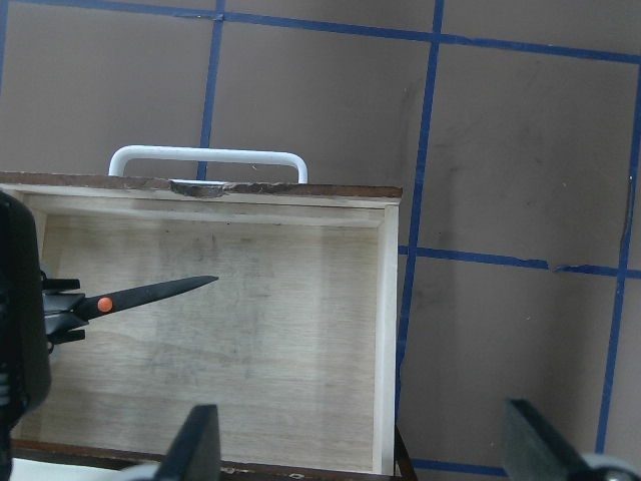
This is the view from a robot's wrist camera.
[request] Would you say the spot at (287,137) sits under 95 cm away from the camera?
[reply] Yes
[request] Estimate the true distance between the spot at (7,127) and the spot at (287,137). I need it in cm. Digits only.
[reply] 31.4
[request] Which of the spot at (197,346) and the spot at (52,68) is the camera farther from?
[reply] spot at (52,68)
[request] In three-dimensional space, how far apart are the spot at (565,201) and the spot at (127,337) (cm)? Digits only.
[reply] 47.3
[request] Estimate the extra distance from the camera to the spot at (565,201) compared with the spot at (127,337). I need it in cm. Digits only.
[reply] 12.0
